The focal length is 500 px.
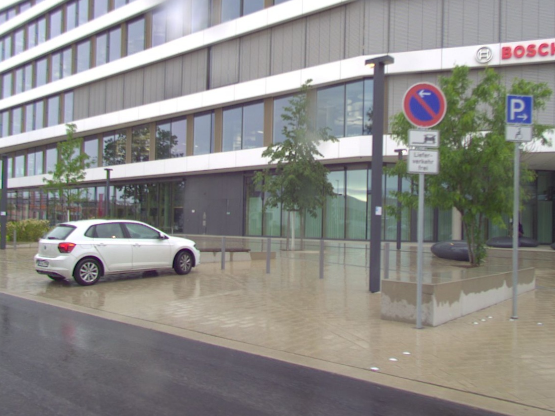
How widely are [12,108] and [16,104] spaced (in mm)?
1090

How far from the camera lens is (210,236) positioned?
36634 mm

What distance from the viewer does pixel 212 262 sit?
16.1 metres

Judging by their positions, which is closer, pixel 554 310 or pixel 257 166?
pixel 554 310

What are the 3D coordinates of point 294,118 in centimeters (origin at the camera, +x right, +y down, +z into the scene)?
(75, -383, 2203)

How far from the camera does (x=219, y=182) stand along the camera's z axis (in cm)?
3634

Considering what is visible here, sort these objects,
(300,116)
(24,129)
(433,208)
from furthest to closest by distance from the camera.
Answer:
(24,129) > (300,116) > (433,208)

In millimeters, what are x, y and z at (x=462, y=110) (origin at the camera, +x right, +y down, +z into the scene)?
(2395, -1228, 6558)

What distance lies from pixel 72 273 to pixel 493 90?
8.71 m

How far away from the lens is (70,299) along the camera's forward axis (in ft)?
35.5

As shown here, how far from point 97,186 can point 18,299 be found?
130 ft

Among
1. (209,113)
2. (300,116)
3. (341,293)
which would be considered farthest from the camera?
(209,113)

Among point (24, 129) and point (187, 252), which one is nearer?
point (187, 252)

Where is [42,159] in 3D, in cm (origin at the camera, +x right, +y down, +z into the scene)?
(-2490, -506, 5292)

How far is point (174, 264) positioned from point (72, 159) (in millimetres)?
18131

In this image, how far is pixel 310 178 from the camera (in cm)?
2019

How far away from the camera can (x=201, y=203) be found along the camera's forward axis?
3748cm

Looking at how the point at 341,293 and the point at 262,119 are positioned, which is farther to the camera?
the point at 262,119

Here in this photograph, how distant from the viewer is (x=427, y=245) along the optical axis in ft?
90.7

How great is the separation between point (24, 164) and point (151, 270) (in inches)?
1996

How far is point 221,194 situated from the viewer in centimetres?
3609

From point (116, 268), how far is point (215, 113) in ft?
81.6

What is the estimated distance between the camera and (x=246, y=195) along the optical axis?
34.6 meters
